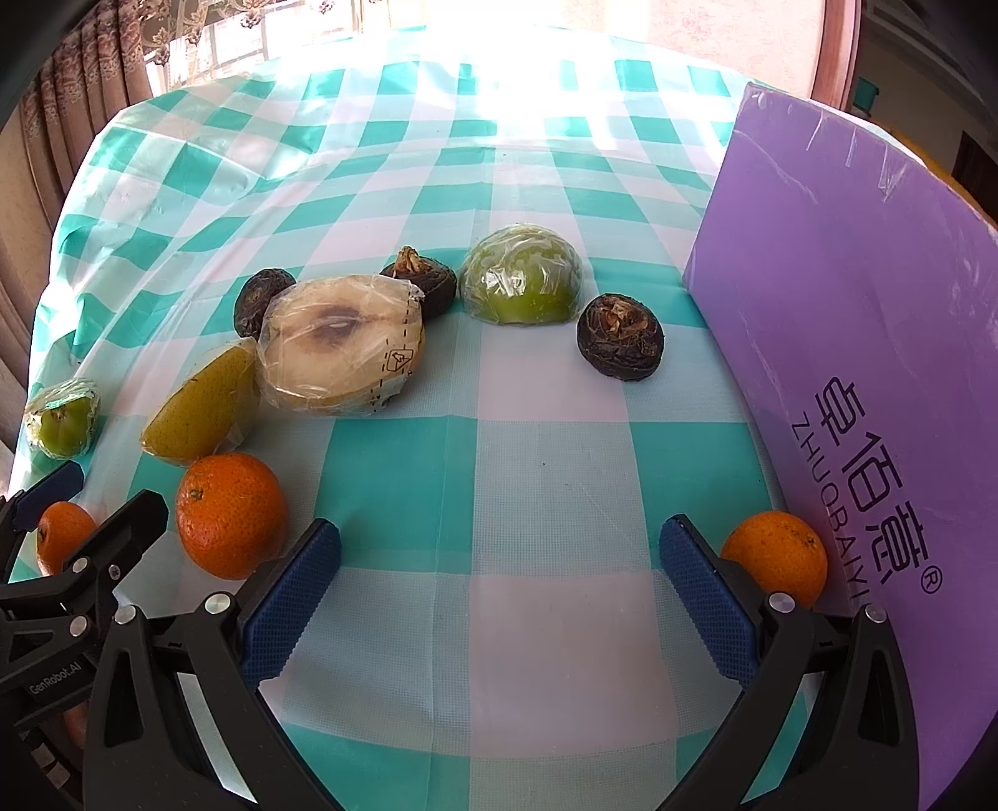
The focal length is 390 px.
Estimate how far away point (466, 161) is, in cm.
30.3
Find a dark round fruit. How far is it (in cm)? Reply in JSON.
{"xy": [622, 339], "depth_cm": 13.9}
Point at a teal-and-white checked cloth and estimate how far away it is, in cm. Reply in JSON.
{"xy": [500, 645], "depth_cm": 9.4}
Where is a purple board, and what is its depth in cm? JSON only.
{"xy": [802, 316], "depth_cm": 9.7}
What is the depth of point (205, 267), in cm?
21.4
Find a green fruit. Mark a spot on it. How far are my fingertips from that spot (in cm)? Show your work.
Where the fingertips would meet: at (504, 520), depth ≈ 12.9 cm
Green fruit: at (521, 274), depth ≈ 14.8 cm
Forward = object depth - fingertip depth = 14.8 - 12.9 = 1.9 cm
Right of the fingertips ≈ 0.7 cm
Down from the fingertips ≈ -9.3 cm
Total distance = sqrt(forward^2 + right^2 + down^2) = sqrt(1.9^2 + 0.7^2 + (-9.3)^2) = 9.5 cm
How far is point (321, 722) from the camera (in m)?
0.076
